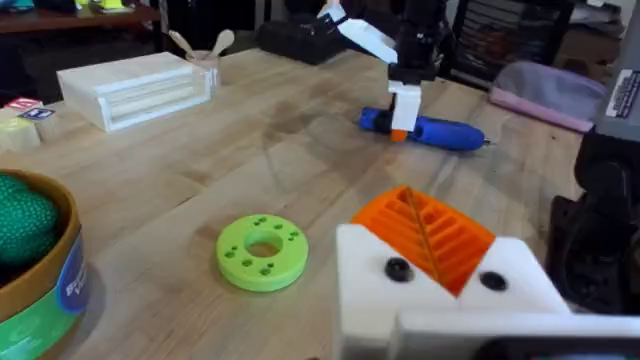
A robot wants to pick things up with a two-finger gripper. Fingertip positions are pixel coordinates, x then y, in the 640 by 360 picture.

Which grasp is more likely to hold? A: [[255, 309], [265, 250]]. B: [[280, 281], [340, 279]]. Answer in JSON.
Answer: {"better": "A", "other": "finger_hits_object"}

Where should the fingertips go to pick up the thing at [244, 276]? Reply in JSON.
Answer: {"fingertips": [[266, 255], [316, 257]]}

